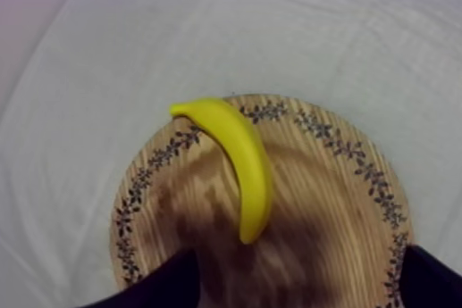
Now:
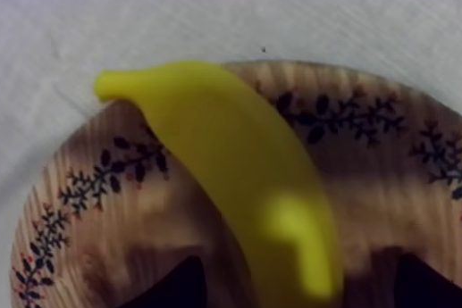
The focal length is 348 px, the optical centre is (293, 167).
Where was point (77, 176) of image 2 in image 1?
[157, 151]
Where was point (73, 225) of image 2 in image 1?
[154, 175]
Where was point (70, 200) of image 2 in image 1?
[154, 163]
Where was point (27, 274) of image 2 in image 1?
[124, 207]
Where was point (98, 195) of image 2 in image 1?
[168, 158]
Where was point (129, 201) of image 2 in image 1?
[182, 158]
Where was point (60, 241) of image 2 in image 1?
[146, 184]
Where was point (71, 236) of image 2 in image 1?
[153, 180]
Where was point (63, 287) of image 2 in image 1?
[145, 210]
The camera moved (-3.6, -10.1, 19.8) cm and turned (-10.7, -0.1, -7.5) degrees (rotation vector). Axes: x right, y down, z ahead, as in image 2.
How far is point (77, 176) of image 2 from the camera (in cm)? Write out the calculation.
Match in image 1: (157, 151)
Lens distortion: too large to triangulate
Depth ≈ 13.4 cm
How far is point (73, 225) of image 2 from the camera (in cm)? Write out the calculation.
Match in image 1: (154, 175)
Lens distortion: too large to triangulate
Depth ≈ 13.8 cm
